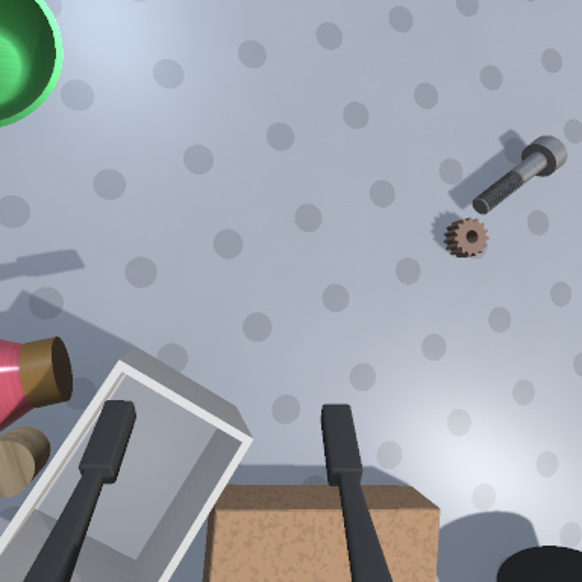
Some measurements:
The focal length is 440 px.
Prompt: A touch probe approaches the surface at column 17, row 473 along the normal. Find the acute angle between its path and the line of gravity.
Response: about 0 degrees

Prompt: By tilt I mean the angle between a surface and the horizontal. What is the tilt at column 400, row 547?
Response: about 0 degrees

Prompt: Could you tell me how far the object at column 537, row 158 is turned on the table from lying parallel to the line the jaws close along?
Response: about 38 degrees

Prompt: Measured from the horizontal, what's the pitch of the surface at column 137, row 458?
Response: about 0 degrees

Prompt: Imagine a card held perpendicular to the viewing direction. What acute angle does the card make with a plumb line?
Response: about 76 degrees

